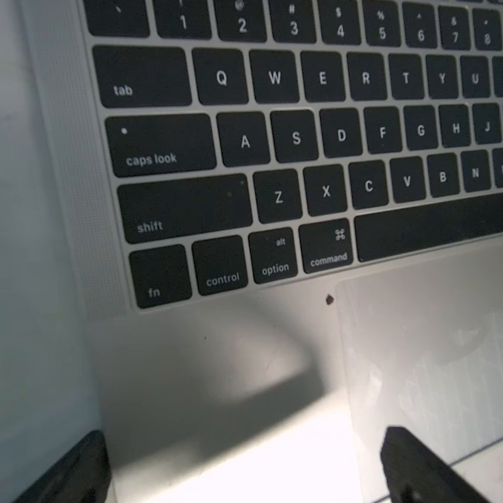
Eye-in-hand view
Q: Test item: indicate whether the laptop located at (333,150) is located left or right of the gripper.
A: Right
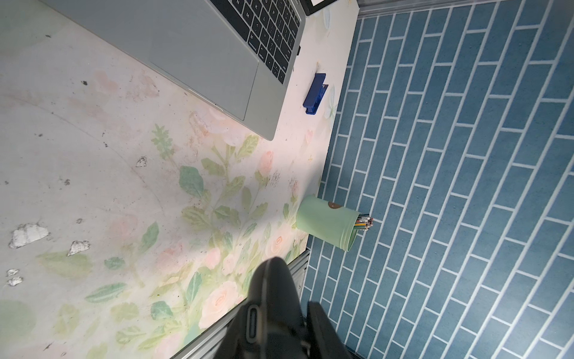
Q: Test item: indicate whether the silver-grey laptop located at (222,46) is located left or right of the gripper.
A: Left
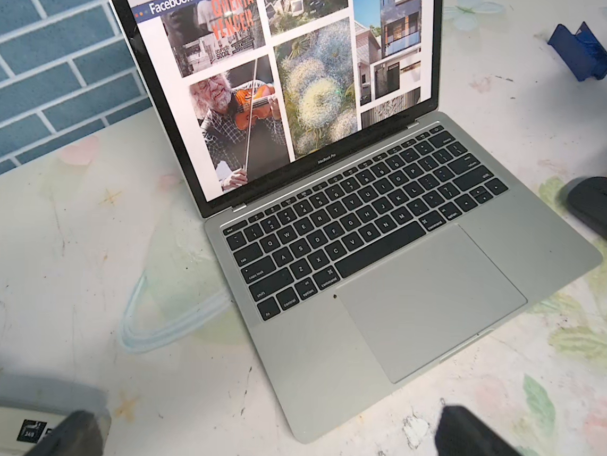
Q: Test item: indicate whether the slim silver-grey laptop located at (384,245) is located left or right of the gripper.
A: Right
